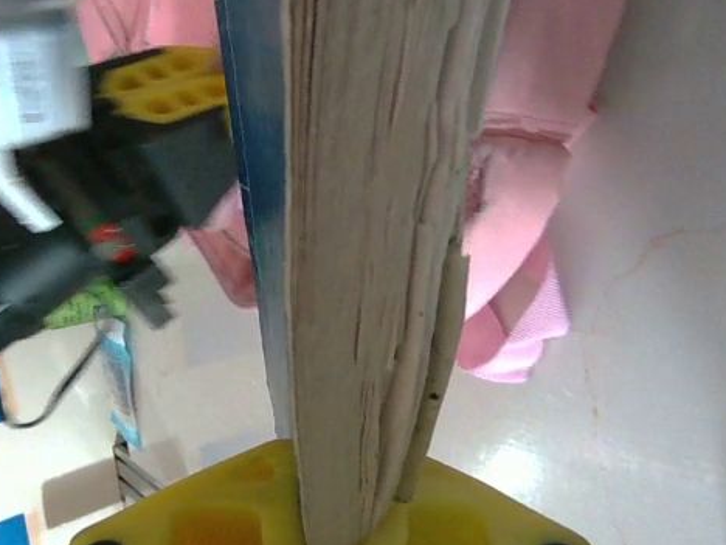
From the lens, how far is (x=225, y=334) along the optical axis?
0.501 m

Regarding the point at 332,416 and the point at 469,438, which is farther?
the point at 469,438

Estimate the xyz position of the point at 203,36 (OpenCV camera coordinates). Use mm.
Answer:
(-80, -118, 297)

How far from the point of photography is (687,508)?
235 millimetres

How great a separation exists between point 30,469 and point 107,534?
84.9cm

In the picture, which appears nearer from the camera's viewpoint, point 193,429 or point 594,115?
point 594,115

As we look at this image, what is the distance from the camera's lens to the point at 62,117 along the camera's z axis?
0.179m

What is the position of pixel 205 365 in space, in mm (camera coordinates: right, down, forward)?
(-143, 84, 546)

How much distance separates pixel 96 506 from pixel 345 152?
3.025 ft

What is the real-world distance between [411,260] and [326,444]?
0.021 metres

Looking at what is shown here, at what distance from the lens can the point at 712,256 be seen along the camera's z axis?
0.696 ft

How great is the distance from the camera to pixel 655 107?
0.217 m

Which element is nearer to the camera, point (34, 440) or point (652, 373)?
point (652, 373)

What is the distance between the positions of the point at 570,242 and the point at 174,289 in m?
0.417

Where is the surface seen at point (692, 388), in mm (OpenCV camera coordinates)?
(117, 41, 225)

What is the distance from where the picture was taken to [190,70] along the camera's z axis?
9.13 inches

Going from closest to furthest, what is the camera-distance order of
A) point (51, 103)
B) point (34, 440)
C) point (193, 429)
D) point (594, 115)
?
1. point (51, 103)
2. point (594, 115)
3. point (193, 429)
4. point (34, 440)

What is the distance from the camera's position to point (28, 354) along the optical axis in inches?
30.21

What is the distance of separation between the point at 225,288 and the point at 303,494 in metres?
0.317

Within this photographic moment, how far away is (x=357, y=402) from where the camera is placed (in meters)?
0.064

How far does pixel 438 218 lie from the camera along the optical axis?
6.1cm

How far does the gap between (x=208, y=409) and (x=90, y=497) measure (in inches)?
15.82

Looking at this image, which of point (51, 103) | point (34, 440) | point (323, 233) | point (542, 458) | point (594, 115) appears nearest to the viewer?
point (323, 233)
